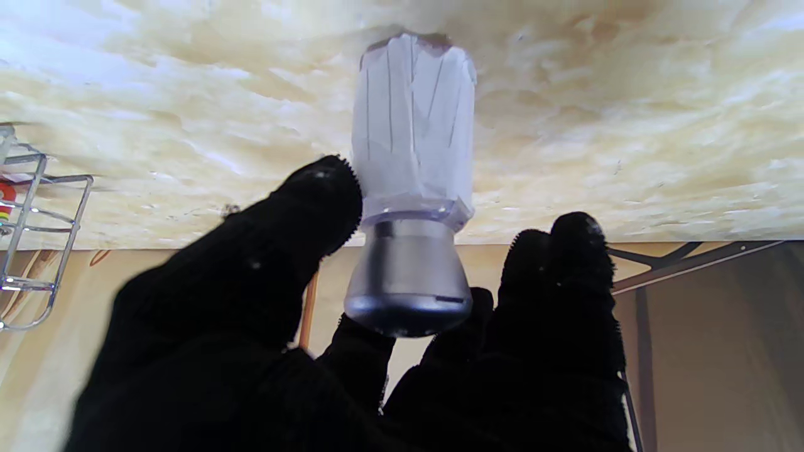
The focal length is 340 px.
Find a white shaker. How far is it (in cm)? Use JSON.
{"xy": [411, 170], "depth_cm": 9.4}
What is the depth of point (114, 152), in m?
0.190
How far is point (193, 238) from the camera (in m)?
0.359
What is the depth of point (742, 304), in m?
0.319
